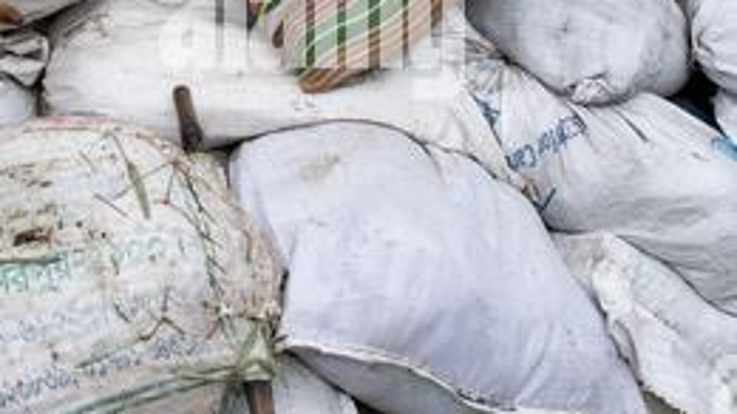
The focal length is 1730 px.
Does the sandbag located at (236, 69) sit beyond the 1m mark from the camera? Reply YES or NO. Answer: YES
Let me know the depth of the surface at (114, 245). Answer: 2.02m or so.
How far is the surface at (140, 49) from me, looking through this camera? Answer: The depth is 2.38m.
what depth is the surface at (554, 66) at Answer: Roughly 2.52m from the viewpoint.
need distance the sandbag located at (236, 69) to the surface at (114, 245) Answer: I get 0.45m.
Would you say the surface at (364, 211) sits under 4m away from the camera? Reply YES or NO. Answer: YES
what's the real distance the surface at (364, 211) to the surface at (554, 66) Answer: Around 0.47m.
